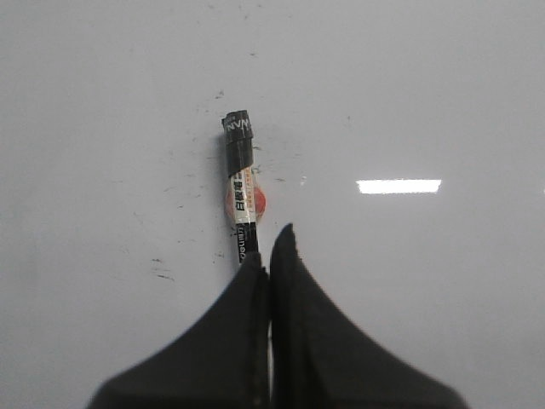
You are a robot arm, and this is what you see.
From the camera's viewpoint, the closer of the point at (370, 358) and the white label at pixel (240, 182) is the point at (370, 358).
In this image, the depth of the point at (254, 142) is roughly 33.1 cm.
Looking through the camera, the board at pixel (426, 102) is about 33.3 cm away.
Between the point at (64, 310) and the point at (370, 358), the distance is 32.4 cm.
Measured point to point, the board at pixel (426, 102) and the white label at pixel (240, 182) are 16.2 cm apart.
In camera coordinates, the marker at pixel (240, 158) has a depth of 30.1 cm.
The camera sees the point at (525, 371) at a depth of 31.7 cm.
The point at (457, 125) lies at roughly 33.2 cm from the camera.
